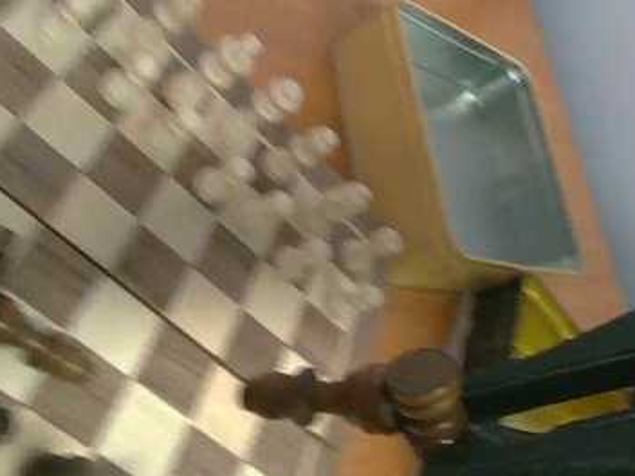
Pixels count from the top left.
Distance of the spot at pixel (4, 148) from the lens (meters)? 0.259 meters
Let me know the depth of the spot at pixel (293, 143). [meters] 0.348 meters
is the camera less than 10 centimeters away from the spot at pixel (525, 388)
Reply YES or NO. NO
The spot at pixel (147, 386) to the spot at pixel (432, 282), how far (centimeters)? 23.3 centimeters
